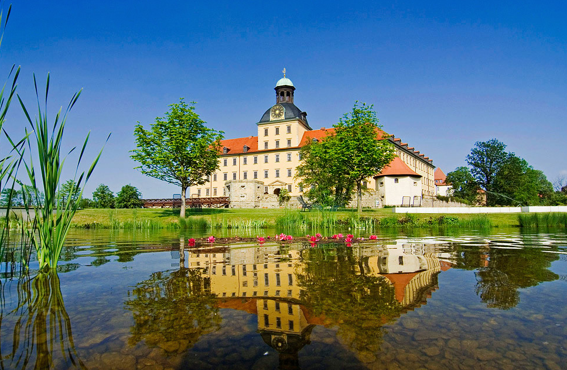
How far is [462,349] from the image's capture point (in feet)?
6.78

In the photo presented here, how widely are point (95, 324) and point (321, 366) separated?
1.74 m

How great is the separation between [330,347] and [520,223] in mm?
22390

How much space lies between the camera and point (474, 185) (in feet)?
188

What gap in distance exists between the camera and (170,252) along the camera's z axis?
7.17 m

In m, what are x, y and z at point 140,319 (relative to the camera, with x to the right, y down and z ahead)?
(-1.10, 1.03, 2.61)

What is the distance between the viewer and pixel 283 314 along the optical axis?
273 cm

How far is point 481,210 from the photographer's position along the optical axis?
29.8m

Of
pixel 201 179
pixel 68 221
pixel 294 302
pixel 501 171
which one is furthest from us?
pixel 501 171

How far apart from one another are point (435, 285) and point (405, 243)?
5.36 m

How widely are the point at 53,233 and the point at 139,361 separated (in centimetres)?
318

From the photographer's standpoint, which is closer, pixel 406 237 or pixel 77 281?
pixel 77 281

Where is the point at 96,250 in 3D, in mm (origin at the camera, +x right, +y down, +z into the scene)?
(-4267, 1489, 7777)

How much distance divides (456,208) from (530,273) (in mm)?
27749

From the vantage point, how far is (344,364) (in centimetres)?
191

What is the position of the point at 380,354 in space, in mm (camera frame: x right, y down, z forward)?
(577, 1009, 2020)

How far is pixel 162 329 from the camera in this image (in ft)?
7.88

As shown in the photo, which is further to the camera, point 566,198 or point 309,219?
point 566,198

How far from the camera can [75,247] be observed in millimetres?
8571

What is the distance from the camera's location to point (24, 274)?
175 inches

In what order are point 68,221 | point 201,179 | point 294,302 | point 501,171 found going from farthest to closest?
point 501,171, point 201,179, point 68,221, point 294,302

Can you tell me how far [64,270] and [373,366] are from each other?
181 inches

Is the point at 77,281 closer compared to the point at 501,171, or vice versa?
the point at 77,281
